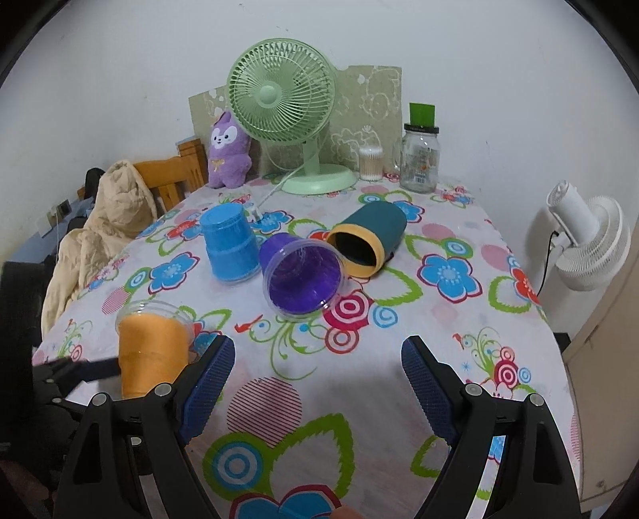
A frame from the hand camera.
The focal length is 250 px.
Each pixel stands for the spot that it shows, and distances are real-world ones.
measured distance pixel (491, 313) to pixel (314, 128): 39.5 centimeters.
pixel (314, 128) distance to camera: 38.6 centimeters.
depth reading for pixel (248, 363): 19.7 centimeters.
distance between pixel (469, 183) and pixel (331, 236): 51.0 centimeters.
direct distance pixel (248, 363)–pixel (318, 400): 6.9 centimeters.
